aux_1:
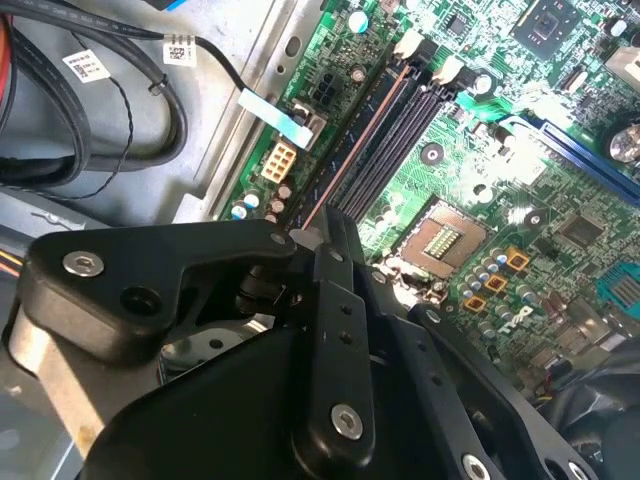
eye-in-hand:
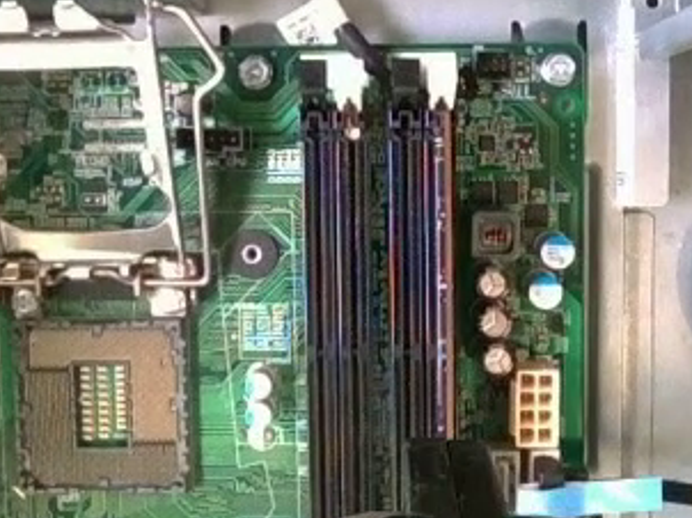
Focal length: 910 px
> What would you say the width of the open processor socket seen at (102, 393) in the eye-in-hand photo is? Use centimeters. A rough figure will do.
4 cm
